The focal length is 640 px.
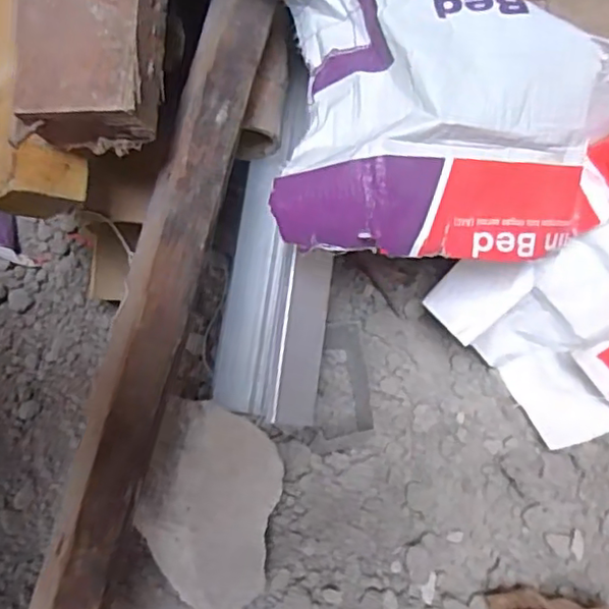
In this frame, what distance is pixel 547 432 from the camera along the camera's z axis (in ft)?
1.50

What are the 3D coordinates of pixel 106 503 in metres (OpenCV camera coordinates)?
(-0.089, 0.089, 0.295)

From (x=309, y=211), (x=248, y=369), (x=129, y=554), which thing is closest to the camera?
(x=309, y=211)

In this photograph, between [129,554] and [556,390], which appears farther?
[556,390]

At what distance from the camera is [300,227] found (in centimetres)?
32.2

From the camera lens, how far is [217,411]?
1.340 feet

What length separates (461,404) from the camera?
0.47m

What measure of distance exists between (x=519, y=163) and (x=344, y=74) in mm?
108

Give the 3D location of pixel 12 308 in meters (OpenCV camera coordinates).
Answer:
(-0.216, 0.002, 0.476)

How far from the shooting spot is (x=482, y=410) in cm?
47.2

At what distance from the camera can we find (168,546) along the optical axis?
0.38m

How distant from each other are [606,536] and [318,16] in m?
0.39

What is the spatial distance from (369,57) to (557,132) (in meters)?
0.11

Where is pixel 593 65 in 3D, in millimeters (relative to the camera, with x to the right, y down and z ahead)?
(160, -132, 341)

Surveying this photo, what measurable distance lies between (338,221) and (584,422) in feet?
0.85

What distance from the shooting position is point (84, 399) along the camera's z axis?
1.491ft

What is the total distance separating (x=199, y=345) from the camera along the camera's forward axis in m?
0.46

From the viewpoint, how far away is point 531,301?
17.30 inches

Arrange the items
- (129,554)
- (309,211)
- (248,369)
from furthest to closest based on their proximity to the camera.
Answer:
(248,369), (129,554), (309,211)

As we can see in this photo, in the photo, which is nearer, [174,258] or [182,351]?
[174,258]

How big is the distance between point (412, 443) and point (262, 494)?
131 mm

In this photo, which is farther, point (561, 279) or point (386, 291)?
point (386, 291)

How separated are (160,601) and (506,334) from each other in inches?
11.38
